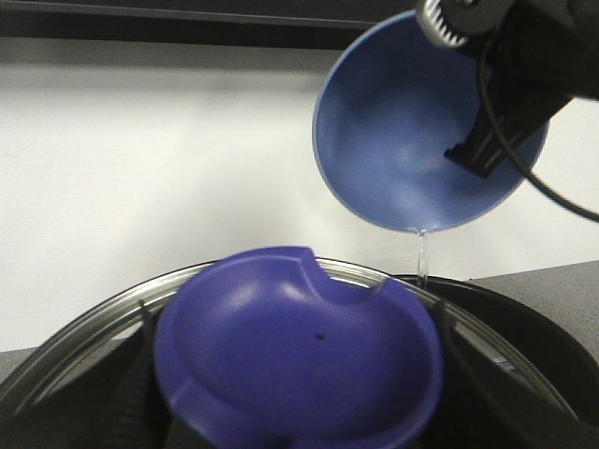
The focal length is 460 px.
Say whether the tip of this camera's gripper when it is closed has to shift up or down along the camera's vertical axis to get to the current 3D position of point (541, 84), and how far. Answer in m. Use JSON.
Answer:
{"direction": "up", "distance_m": 0.090}

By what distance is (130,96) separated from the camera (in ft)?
1.349

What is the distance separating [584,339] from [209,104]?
476 mm

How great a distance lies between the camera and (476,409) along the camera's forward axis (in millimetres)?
78

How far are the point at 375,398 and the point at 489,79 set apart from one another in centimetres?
19.4

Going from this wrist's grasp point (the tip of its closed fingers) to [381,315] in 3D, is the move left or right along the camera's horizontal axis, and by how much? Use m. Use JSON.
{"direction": "right", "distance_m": 0.019}

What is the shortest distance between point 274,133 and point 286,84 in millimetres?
49

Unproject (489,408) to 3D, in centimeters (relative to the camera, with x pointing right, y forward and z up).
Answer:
(3.0, 7.4, -3.2)

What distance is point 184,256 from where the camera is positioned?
1.593 ft

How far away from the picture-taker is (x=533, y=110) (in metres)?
0.223

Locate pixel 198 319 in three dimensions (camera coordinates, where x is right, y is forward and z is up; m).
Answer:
(-0.022, 0.103, -0.025)

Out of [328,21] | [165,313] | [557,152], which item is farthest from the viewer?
[557,152]

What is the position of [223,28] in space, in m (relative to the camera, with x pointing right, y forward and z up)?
(-0.059, 0.354, 0.135)

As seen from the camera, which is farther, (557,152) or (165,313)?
(557,152)

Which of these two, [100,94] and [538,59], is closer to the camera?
[538,59]

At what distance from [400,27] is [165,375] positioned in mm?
236

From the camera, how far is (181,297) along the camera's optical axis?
10.3 cm

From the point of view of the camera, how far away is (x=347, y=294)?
4.49 inches

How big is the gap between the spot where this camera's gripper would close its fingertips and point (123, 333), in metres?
0.078

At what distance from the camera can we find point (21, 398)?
141mm

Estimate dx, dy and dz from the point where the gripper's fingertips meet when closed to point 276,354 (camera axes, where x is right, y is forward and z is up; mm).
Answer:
(-5, -14, 0)

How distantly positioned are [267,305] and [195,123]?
35.4 centimetres

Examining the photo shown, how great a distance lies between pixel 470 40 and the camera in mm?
198

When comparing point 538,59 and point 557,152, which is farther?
point 557,152

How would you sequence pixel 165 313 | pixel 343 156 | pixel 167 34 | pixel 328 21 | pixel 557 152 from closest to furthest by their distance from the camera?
pixel 165 313, pixel 343 156, pixel 167 34, pixel 328 21, pixel 557 152

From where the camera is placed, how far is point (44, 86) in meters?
0.389

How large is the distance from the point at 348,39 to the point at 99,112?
8.86 inches
